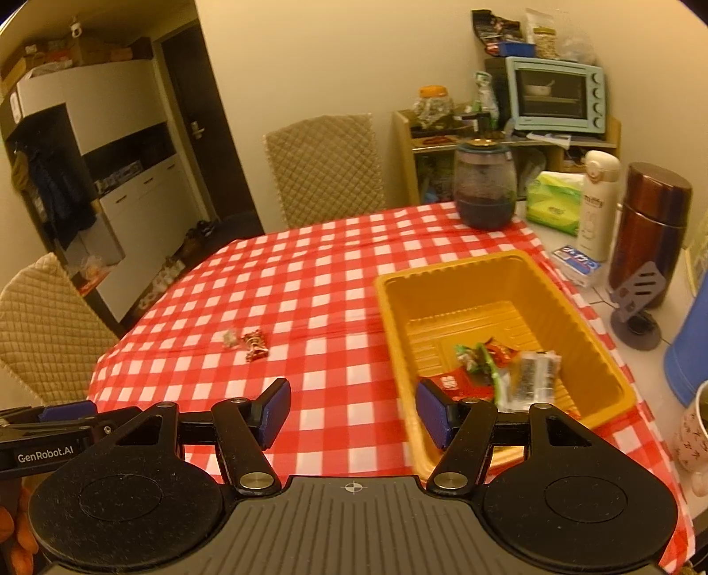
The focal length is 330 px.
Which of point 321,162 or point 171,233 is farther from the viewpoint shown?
point 171,233

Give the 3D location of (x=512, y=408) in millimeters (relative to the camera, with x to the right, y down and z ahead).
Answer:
(153, 99, 281)

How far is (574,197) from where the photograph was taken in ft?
1.64

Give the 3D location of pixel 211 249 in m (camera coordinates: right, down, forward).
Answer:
(-1.239, -0.490, 2.702)

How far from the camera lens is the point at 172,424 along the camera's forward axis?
0.07 meters

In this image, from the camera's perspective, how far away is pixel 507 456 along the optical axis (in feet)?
0.69

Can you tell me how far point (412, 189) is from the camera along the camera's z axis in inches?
46.56

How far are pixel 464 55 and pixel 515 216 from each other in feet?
3.27

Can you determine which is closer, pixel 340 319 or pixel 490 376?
pixel 490 376

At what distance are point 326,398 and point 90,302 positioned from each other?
2187 millimetres

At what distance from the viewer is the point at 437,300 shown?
0.43 metres

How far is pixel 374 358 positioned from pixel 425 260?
0.22 m

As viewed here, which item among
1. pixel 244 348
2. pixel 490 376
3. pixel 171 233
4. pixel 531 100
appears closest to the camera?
pixel 490 376

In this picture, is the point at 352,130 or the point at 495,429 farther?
the point at 352,130

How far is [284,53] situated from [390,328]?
4.492 feet

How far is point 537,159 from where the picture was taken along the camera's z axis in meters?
1.07

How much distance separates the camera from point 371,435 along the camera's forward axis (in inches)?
12.65

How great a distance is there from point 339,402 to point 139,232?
2516mm

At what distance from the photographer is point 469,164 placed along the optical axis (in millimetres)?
533

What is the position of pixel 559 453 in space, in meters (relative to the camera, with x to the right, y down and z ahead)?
(0.047, 0.034, 0.059)

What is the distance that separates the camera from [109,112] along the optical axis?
1676 millimetres

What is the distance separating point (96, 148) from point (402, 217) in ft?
7.67

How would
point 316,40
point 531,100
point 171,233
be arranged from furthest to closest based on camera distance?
point 171,233 → point 316,40 → point 531,100
